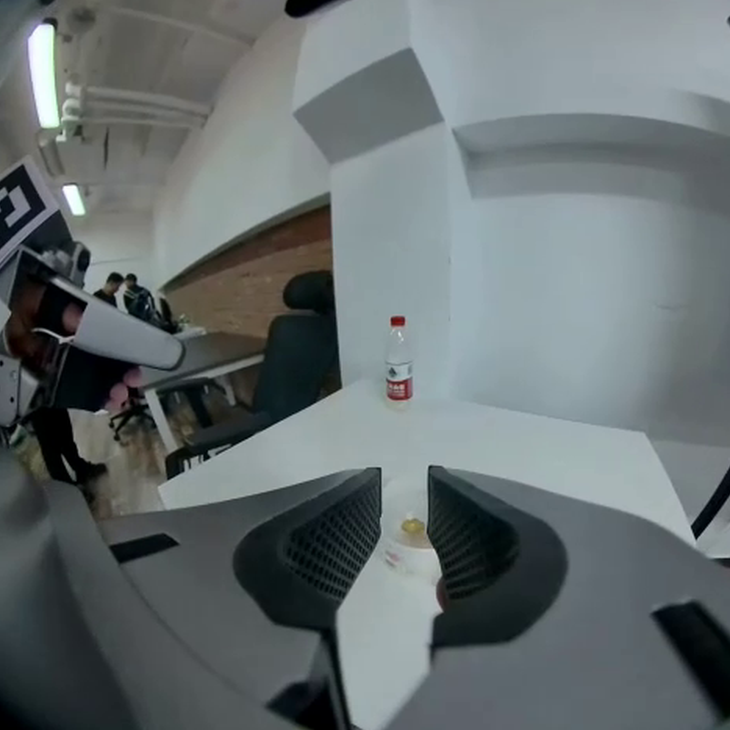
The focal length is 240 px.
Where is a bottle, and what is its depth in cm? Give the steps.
Location: (397, 349)
Edge pixels: (399, 316), (399, 408)
Apparent span = 408 - 316 = 92 px
Physical span ≈ 20.9 cm
Distance = focal length * physical span / apparent span = 240 * 20.9 / 92 = 54.5 cm
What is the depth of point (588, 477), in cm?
30.3
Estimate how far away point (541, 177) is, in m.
0.497
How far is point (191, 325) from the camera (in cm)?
205.8
